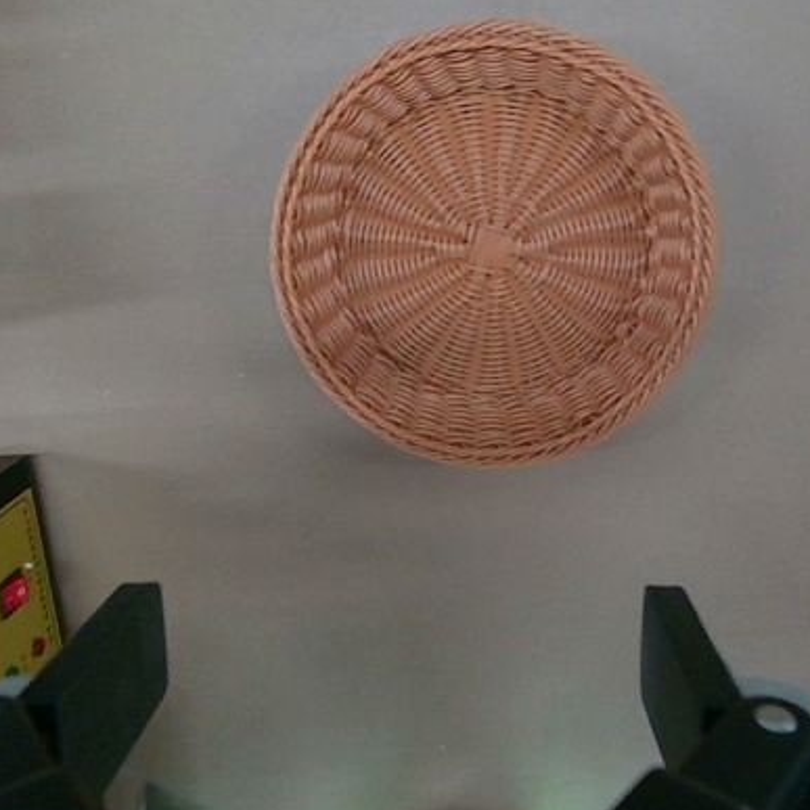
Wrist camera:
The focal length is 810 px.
In end-effector coordinates, the vertical delta from the gripper's pointing axis to the basket @ (492, 239) is 2.0 inches up.
The along-axis distance from the fingertips to the basket @ (492, 239) works out to 16.7 inches.
Relative to the jaws, the side-to-side position of the basket @ (492, 239) is 1.2 inches right.
